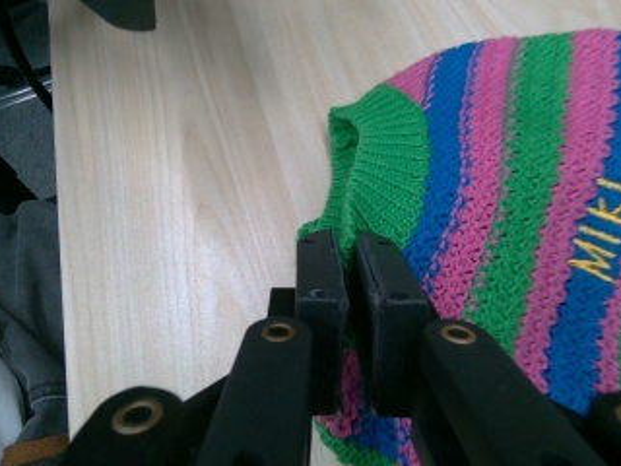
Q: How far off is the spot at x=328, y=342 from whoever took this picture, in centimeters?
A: 7.7 cm
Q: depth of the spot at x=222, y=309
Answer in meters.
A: 0.162 m
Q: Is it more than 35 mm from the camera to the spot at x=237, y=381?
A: yes
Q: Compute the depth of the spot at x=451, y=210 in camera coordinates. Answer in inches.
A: 4.5 in
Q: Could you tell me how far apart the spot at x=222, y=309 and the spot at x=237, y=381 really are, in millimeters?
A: 108 mm
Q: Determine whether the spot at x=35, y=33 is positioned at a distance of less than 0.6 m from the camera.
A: no
